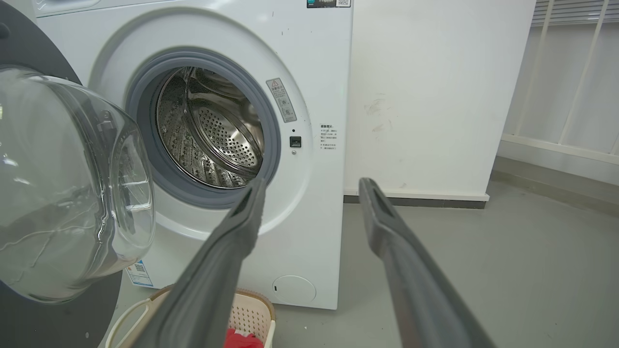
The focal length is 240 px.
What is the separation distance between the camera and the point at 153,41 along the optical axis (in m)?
0.432

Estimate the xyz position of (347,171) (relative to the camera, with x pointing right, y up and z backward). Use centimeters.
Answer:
(18.7, 0.2, -111.2)

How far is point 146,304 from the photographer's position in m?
0.515

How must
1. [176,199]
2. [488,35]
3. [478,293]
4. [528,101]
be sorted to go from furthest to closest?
1. [528,101]
2. [488,35]
3. [478,293]
4. [176,199]

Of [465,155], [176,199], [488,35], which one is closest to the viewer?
[176,199]

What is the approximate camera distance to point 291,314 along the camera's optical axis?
0.657 metres

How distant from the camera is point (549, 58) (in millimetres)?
1141

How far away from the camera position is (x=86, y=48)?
0.435 metres

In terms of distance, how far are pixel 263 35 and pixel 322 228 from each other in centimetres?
39.1

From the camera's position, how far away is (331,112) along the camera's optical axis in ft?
1.394

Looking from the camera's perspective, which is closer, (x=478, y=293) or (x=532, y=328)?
(x=532, y=328)

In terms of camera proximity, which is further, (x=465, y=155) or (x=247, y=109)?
(x=465, y=155)

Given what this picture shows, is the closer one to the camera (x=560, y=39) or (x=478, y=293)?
(x=478, y=293)

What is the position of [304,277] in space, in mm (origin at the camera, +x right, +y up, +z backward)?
(-7, -265, -599)

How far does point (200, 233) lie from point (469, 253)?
0.905 meters

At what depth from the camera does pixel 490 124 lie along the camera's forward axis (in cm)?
96.3

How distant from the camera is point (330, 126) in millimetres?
435

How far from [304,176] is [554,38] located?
152.8 cm

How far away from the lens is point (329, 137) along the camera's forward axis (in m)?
0.443

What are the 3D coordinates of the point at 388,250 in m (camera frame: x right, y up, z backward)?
(0.028, -0.027, -0.081)

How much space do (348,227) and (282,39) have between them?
77.8 cm

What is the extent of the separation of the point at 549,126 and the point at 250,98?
5.561ft

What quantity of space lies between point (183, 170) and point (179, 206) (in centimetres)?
10.1
